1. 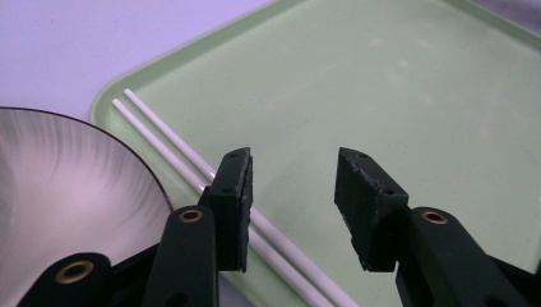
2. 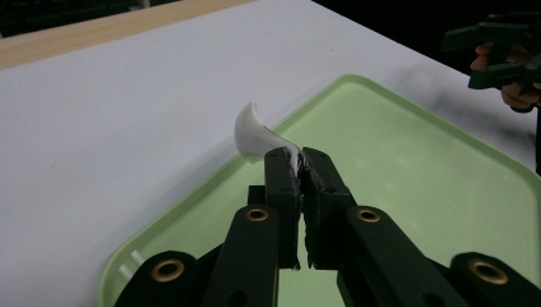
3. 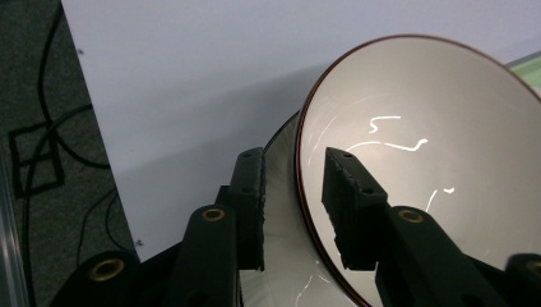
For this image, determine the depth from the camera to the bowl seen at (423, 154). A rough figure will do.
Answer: 15 cm
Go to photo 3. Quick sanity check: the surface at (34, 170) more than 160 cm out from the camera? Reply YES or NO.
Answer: NO
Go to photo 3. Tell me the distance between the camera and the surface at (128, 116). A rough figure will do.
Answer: 17 cm
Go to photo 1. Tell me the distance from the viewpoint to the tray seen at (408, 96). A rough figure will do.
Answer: 23 cm
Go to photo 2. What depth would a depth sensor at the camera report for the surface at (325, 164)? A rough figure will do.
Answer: 9 cm
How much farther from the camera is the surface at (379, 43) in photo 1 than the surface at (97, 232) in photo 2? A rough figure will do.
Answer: 7 cm
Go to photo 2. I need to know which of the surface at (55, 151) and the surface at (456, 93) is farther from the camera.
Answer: The surface at (456, 93)
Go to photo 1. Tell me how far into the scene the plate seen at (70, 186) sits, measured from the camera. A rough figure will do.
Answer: 14 cm
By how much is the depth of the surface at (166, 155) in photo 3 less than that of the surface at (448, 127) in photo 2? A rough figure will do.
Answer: 19 cm
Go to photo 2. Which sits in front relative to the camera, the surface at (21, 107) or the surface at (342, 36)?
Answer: The surface at (21, 107)
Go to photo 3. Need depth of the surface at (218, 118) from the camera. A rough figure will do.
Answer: 18 cm
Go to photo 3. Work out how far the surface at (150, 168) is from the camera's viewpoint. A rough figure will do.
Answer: 16 cm
